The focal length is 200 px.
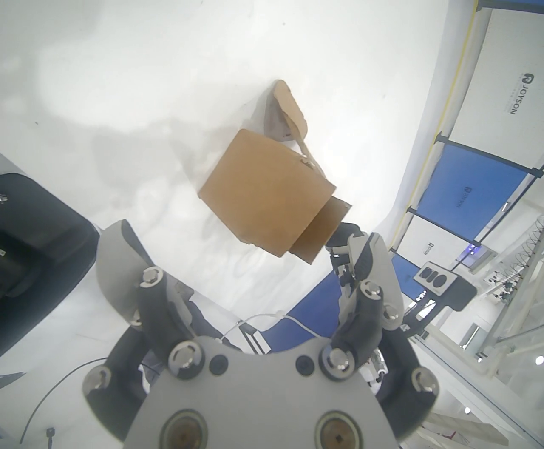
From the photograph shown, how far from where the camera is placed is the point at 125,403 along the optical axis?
0.201 ft

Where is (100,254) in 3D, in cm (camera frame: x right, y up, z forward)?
(-7.1, -1.3, 8.5)

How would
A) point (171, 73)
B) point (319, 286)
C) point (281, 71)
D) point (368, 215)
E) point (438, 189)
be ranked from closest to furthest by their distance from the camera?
point (171, 73)
point (281, 71)
point (368, 215)
point (319, 286)
point (438, 189)

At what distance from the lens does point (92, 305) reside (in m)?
0.571

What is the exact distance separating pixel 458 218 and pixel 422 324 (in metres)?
3.836

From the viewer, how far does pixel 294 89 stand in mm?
215

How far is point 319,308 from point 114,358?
66.2 cm

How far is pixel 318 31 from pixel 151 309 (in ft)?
0.894

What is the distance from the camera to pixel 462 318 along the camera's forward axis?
4.969 metres

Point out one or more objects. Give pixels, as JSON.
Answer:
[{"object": "small brown cardboard carton", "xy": [263, 200]}]

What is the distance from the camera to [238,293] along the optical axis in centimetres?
37.4

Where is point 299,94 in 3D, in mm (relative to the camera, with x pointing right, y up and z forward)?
(39, 144, 222)

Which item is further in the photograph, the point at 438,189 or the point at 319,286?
the point at 438,189

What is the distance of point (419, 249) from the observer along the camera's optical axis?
388.7cm

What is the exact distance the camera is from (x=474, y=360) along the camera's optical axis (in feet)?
13.478

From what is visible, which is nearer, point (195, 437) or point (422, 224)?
point (195, 437)

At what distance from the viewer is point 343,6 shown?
0.192 metres
